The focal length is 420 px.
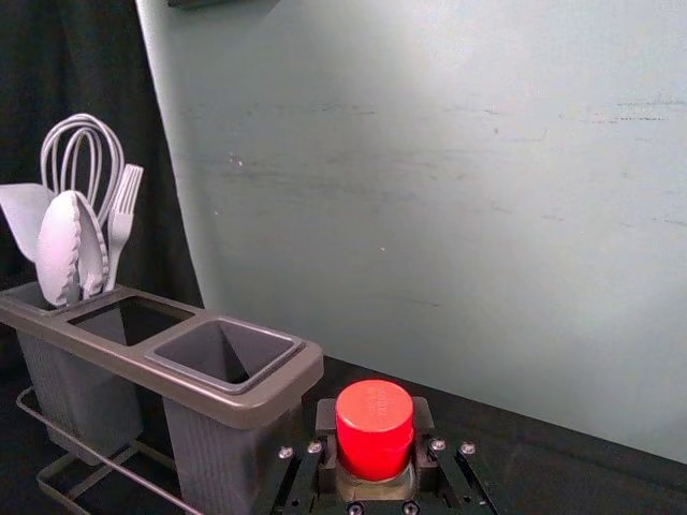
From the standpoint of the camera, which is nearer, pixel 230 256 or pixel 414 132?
pixel 414 132

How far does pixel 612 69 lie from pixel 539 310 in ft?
1.132

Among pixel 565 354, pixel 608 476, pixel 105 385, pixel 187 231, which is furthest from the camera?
pixel 187 231

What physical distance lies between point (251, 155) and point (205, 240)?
258 mm

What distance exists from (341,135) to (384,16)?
0.192 meters

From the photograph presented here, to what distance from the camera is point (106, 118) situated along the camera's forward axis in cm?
81.1

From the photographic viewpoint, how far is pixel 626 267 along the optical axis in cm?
57.8

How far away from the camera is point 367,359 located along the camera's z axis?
2.795 ft

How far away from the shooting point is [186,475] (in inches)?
8.95

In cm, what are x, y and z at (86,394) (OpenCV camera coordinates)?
(-16.9, 9.0, 27.6)

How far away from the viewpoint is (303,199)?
0.807m

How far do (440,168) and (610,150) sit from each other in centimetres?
22.7

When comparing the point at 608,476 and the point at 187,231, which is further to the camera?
the point at 187,231

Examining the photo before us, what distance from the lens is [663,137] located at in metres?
0.517

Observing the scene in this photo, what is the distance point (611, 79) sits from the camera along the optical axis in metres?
0.524

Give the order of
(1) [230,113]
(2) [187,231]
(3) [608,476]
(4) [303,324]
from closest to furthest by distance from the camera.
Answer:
(3) [608,476] → (1) [230,113] → (4) [303,324] → (2) [187,231]

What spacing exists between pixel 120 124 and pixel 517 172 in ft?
2.397

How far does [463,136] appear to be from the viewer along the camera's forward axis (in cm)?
63.1

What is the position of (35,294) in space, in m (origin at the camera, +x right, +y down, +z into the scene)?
(-0.212, 0.025, 0.290)

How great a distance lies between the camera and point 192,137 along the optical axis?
0.899m

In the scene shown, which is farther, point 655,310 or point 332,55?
point 332,55

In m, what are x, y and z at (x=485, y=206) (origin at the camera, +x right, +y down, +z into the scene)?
(0.219, -0.079, 0.645)

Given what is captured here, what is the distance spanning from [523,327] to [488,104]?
34.9cm
